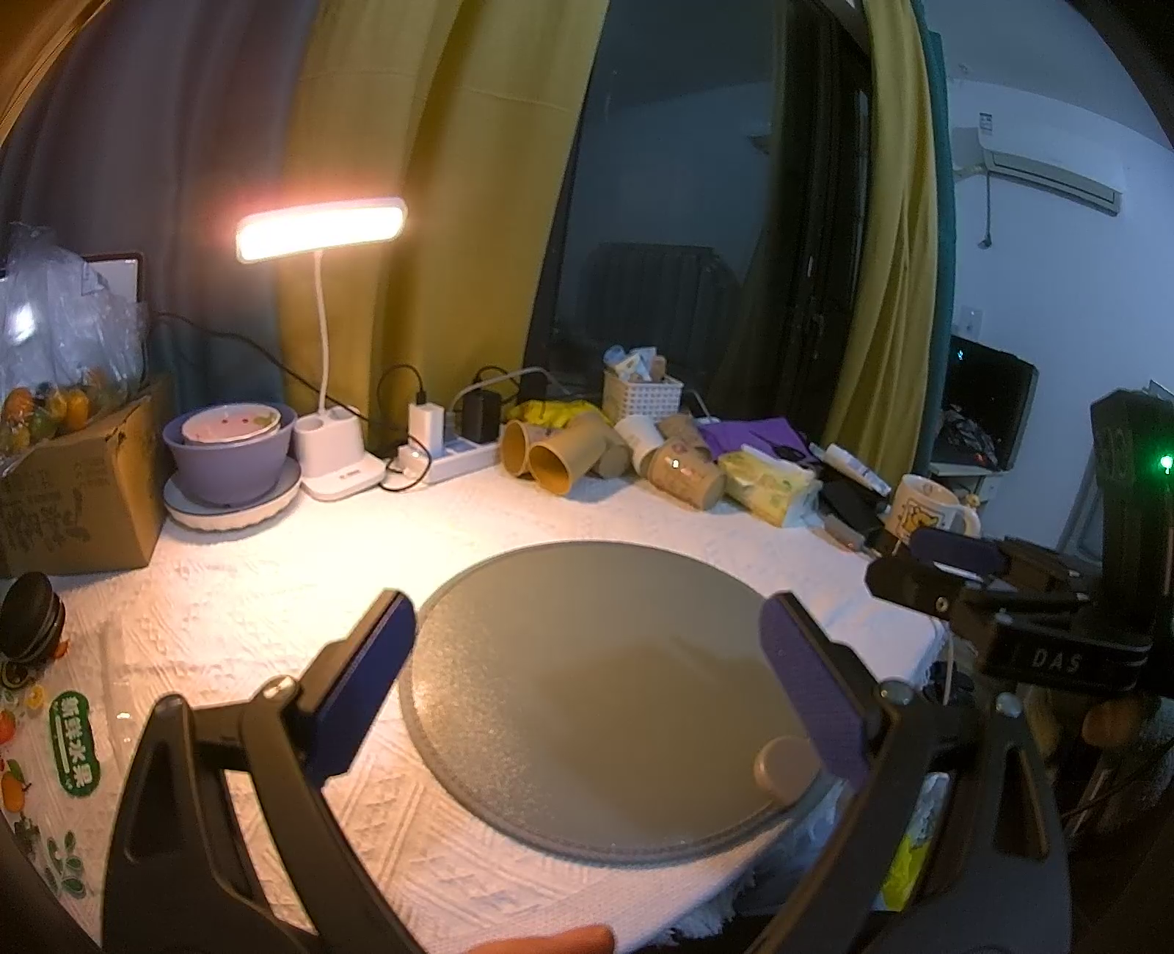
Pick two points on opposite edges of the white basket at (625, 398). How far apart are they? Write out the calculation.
Actual size ≈ 12.0 cm
Opposite edges: (603, 395), (680, 403)
Size in pixels = √((680 − 603)² + (403 − 395)²) = 77 px
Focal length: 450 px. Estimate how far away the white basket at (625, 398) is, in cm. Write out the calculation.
Depth = focal length × actual size / size in pixels = 450 × 12.0 / 77 = 70.1 cm
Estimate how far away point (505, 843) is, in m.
0.17
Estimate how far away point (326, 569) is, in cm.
33.8
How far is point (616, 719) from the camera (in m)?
0.25
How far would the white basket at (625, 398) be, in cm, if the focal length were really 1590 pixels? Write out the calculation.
Depth = focal length × actual size / size in pixels = 1590 × 12.0 / 77 = 247.8 cm
